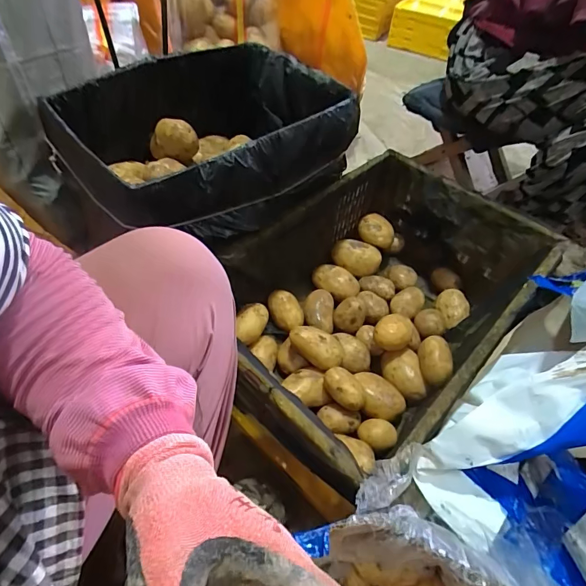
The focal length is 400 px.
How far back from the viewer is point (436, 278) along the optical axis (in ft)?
3.039

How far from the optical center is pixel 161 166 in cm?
79.2

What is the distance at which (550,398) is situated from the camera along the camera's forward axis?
44.2cm

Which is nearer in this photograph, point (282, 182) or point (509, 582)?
point (509, 582)

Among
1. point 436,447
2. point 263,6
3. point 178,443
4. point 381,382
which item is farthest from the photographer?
point 263,6

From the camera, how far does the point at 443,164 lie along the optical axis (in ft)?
3.991

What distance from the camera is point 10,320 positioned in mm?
286

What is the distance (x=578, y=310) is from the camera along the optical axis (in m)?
0.488

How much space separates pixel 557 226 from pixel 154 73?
0.920m

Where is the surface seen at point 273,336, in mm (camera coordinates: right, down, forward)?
(-38, 86, 798)

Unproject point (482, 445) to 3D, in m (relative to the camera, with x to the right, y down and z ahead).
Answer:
(0.215, 0.173, 0.455)

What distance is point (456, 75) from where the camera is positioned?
39.60 inches

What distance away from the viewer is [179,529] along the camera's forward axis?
0.626 feet

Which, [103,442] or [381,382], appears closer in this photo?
[103,442]

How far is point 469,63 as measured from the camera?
965 millimetres

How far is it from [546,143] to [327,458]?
2.678ft

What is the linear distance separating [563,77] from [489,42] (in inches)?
8.13

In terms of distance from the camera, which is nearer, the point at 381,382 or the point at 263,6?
the point at 381,382

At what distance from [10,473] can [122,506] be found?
6.04 inches

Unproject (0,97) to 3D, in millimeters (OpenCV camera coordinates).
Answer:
(-457, -305, 625)

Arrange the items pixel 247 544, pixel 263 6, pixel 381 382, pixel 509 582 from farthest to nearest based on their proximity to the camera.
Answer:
pixel 263 6 → pixel 381 382 → pixel 509 582 → pixel 247 544

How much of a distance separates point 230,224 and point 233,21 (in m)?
0.730

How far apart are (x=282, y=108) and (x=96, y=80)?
0.352 metres
